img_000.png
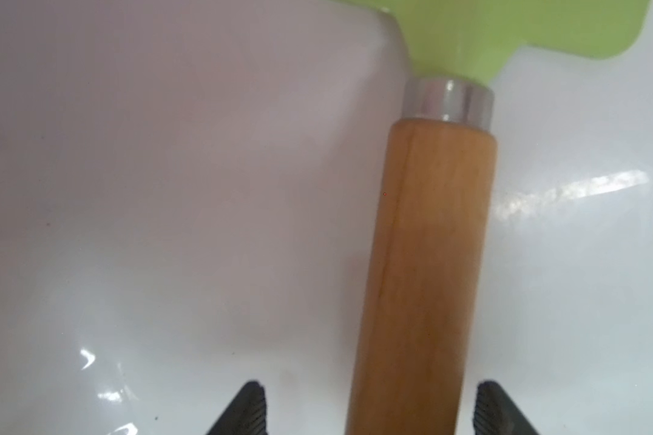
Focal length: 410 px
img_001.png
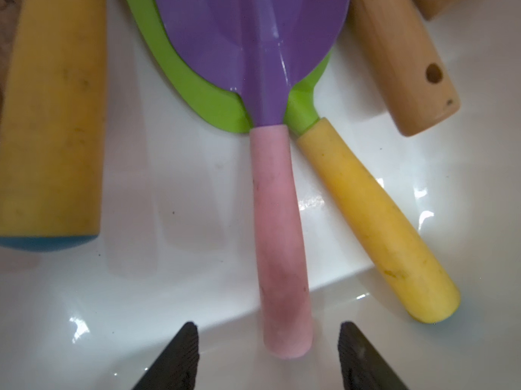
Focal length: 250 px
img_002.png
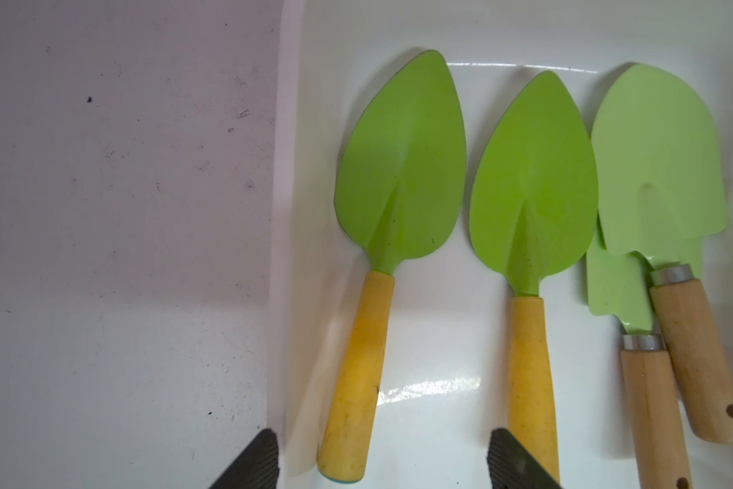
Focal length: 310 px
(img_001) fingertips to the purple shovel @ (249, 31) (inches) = 0 to the left, then 4 up, then 2 forward
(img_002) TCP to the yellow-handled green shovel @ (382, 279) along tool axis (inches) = 3
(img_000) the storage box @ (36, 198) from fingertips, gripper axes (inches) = 4 to the left, then 1 up, then 1 forward
